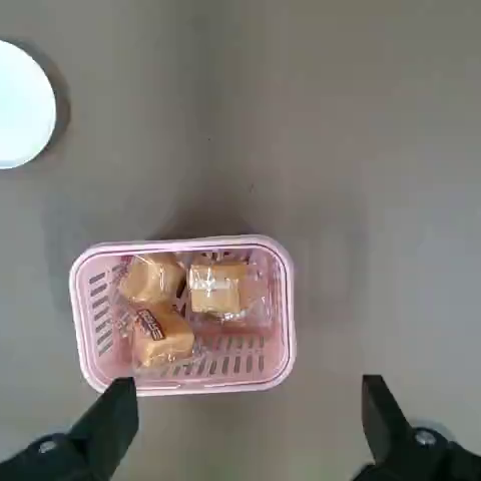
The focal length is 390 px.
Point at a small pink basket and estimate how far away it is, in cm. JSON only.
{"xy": [237, 361], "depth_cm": 56.4}
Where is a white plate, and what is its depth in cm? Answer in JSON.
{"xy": [4, 102], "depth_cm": 57.5}
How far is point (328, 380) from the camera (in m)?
0.658
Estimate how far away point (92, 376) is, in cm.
48.8
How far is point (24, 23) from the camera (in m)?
0.564
